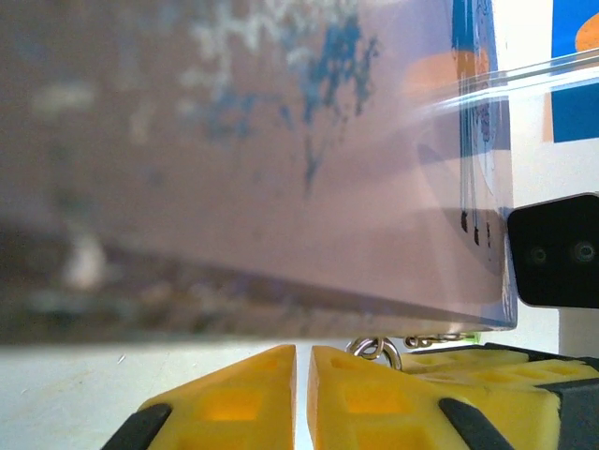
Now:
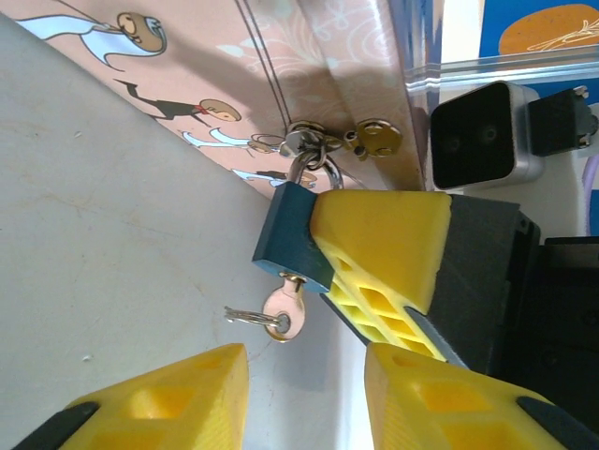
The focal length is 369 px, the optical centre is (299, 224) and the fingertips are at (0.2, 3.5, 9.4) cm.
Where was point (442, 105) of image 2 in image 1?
[519, 209]
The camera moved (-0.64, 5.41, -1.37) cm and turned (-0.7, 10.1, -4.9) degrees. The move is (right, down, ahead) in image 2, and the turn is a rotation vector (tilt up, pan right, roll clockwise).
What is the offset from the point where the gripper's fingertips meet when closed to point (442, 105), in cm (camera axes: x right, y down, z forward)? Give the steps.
Same point in image 1: (519, 209)
Lens distortion: small
Corrected for the turn = (519, 209) rotated by (0.7, -10.1, 4.9) degrees = (439, 221)
Disparity in y = 221 - 105 = 116 px
Pixels from centre = 221 - 224 = -3 px
Depth = (focal length * move down - pixels from centre * move ahead) / disparity = (369 * 5.41 - (-3) * (-1.37)) / 116 = (1996.29 - 4.11) / 116 = 1992.18 / 116 = 17.2 cm
Right of the camera = (x - centre x) * depth / focal length = (442 - 299) * 17.2 / 369 = 6.7 cm
Down from the camera = (y - centre y) * depth / focal length = (105 - 224) * 17.2 / 369 = -5.5 cm
From the fingertips = (right, down, depth) - fingertips = (6.7, -5.5, 17.2) - (0.2, 3.5, 9.4) = (6.5, -9.0, 7.8) cm
Between the fingers? no
